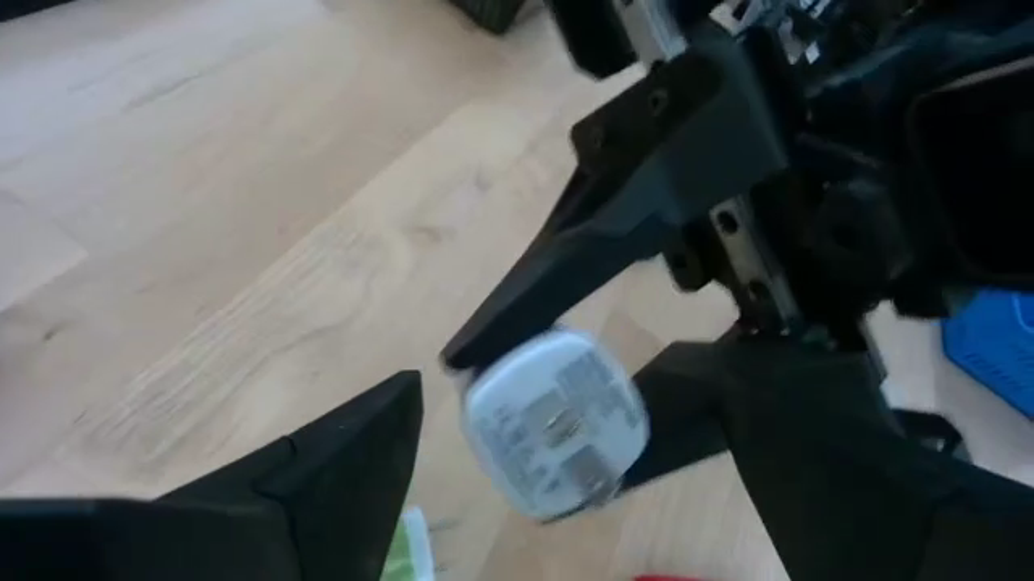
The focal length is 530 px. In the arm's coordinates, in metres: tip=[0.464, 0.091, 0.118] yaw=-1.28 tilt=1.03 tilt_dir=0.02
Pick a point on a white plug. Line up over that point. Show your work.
White plug: pixel (554, 412)
Going straight down, the gripper lands at: (423, 509)
Error right in the image ≈ -0.010 m (as if seen from straight overhead; perspective puts the point's pixel right of the landing spot)
Error up in the image ≈ -0.013 m (as if seen from straight overhead; perspective puts the point's pixel above the landing spot)
Image right, in the arm's axes = (cos(yaw), sin(yaw)) = (cos(-1.28), sin(-1.28)) = (0.287, -0.958)
Image up, in the arm's axes = (-sin(yaw), cos(yaw)) = (0.958, 0.287)
Move = error right × image right + error up × image up = -0.010 × (0.287, -0.958) + (-0.013) × (0.958, 0.287) = (-0.015, 0.006) m
Target = tip + move = (0.464, 0.091) + (-0.015, 0.006) = (0.449, 0.097) m
Distance to move = √((-0.015)² + 0.006²) = 0.016 m
Lined up already (within 0.02 m)? 0.016 < 0.02, so yes
